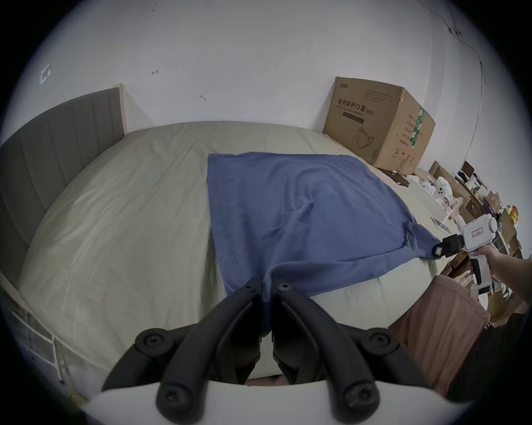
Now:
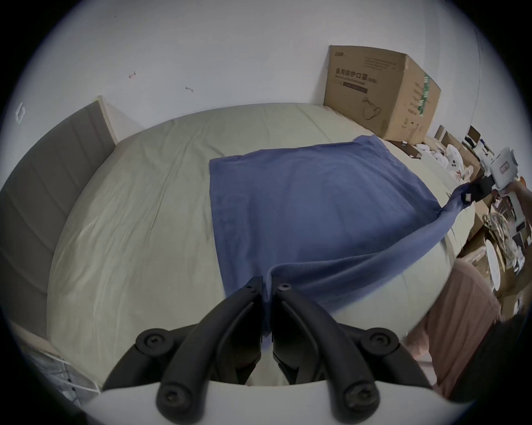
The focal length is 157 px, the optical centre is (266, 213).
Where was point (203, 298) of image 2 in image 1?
[180, 263]
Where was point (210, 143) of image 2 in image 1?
[213, 147]
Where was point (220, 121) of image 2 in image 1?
[225, 131]
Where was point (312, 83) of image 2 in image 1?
[314, 111]
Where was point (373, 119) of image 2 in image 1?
[366, 148]
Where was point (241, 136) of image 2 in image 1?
[242, 145]
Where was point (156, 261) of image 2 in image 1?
[145, 228]
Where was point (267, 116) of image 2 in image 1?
[268, 133]
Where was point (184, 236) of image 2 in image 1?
[175, 211]
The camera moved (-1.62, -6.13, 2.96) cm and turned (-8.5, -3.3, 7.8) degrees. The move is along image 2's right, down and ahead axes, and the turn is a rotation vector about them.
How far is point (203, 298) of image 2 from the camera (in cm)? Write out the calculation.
In image 1: (180, 263)
Lens distortion: too large to triangulate
Depth by eye: about 18.9 cm
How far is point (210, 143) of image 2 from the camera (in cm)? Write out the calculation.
In image 1: (213, 147)
Lens distortion: too large to triangulate
Depth by eye: about 46.6 cm
